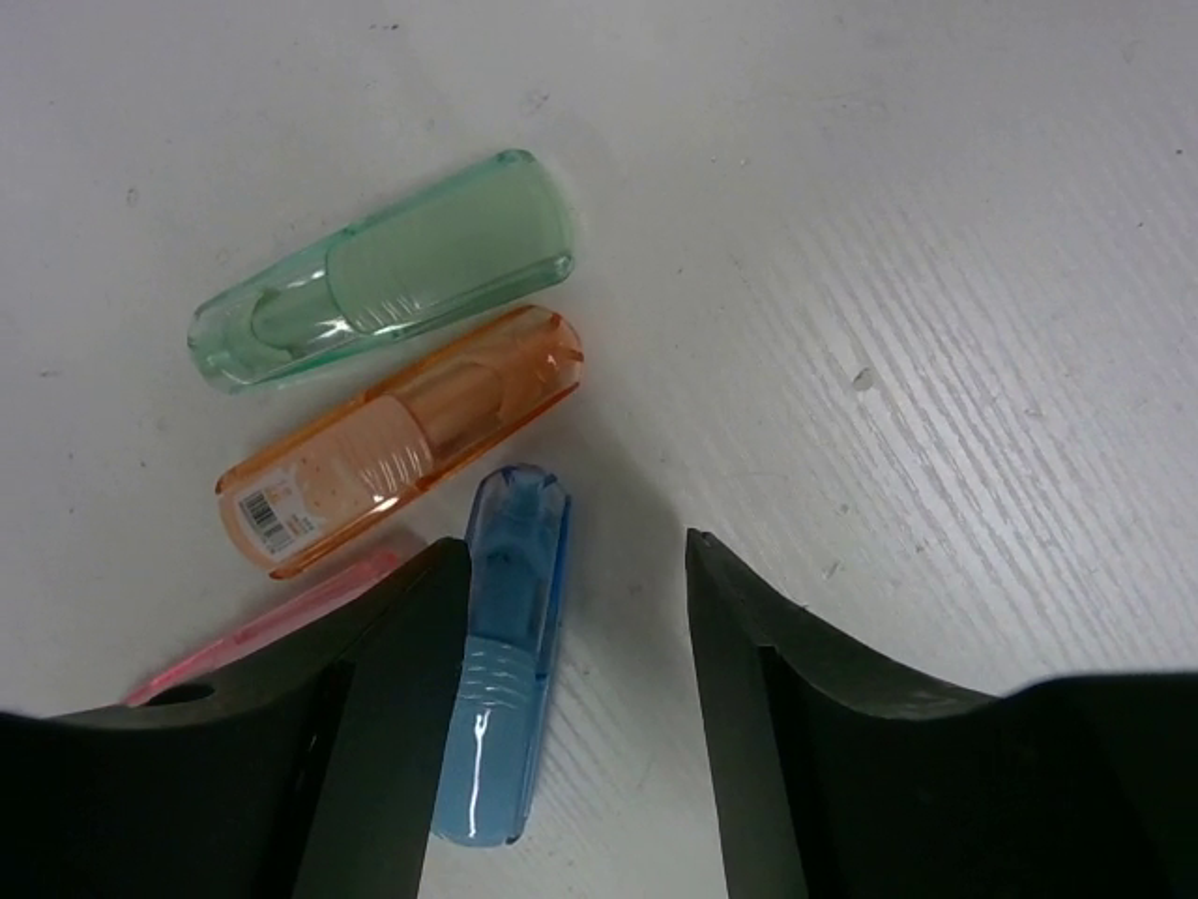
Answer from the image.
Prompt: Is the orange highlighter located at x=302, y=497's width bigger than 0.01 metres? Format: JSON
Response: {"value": true}

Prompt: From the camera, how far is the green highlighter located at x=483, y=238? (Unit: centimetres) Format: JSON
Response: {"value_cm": 14.2}

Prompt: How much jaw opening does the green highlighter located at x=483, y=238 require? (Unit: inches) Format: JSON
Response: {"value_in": 1.0}

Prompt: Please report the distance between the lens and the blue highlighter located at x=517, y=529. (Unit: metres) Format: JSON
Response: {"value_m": 0.153}

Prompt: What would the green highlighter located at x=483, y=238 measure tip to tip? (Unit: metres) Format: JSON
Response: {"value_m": 0.083}

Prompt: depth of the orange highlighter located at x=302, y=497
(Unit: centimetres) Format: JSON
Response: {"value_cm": 15.2}

